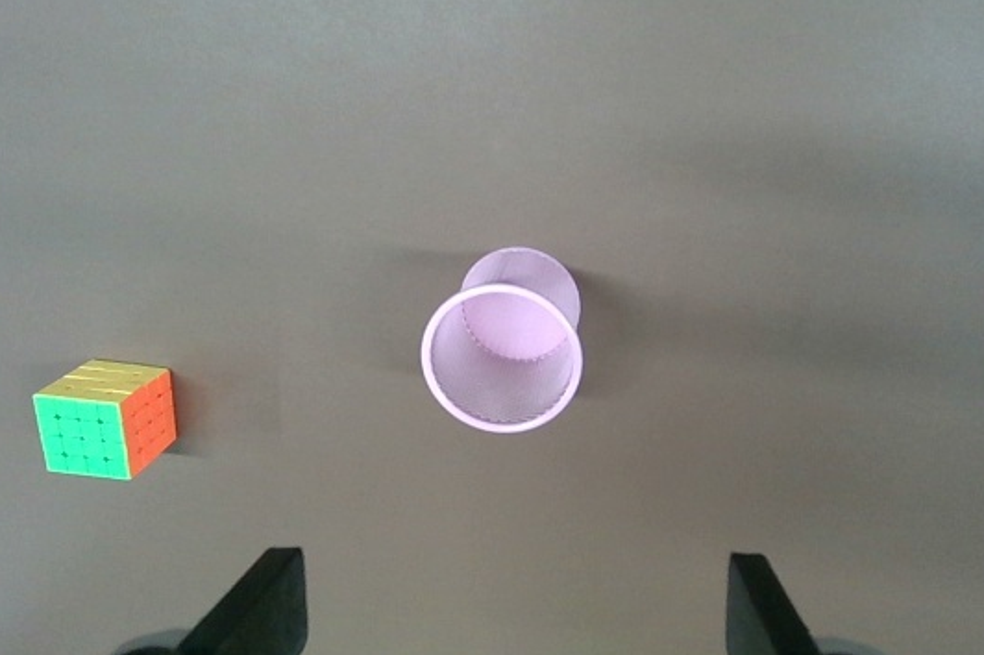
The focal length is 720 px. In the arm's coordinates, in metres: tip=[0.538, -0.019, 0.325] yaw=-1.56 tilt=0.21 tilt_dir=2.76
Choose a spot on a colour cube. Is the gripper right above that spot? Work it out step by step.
Colour cube: at (106, 419)
Spot straight below the gripper: (585, 282)
Offset right in the image ≈ -0.315 m
Offset up in the image ≈ -0.079 m
Image right, in the arm's axes = (cos(yaw), sin(yaw)) = (cos(-1.56), sin(-1.56)) = (0.011, -1.000)
Image up, in the arm's axes = (-sin(yaw), cos(yaw)) = (1.000, 0.011)
Move = offset right · image right + offset up · image up = -0.315 · (0.011, -1.000) + (-0.079) · (1.000, 0.011) = (-0.082, 0.314) m
Goal = tip + move = (0.538, -0.019) + (-0.082, 0.314) = (0.456, 0.295) m
Distance to move = √((-0.082)² + 0.314²) = 0.325 m
Lined up (within 0.02 m)? 0.325 ≥ 0.02, so no
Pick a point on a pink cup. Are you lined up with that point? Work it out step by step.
Pink cup: at (504, 359)
Spot straight below the gripper: (585, 282)
Offset right in the image ≈ -0.057 m
Offset up in the image ≈ -0.053 m
Image right, in the arm's axes = (cos(yaw), sin(yaw)) = (cos(-1.56), sin(-1.56)) = (0.011, -1.000)
Image up, in the arm's axes = (-sin(yaw), cos(yaw)) = (1.000, 0.011)
Move = offset right · image right + offset up · image up = -0.057 · (0.011, -1.000) + (-0.053) · (1.000, 0.011) = (-0.054, 0.056) m
Goal = tip + move = (0.538, -0.019) + (-0.054, 0.056) = (0.484, 0.037) m
Distance to move = √((-0.054)² + 0.056²) = 0.078 m
Lined up (within 0.02 m)? 0.078 ≥ 0.02, so no
